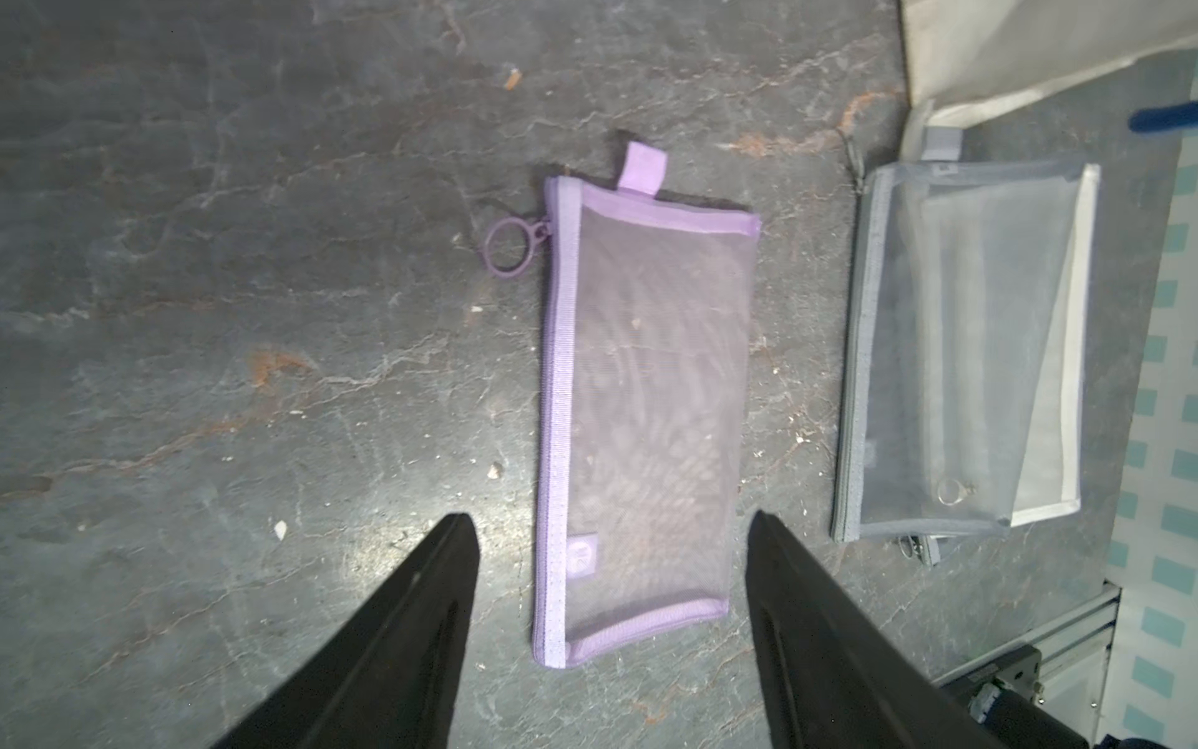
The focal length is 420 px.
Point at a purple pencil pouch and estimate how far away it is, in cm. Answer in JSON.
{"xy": [651, 263], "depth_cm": 21.0}
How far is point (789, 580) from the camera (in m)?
0.075
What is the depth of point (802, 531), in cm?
27.7
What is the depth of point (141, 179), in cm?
13.4
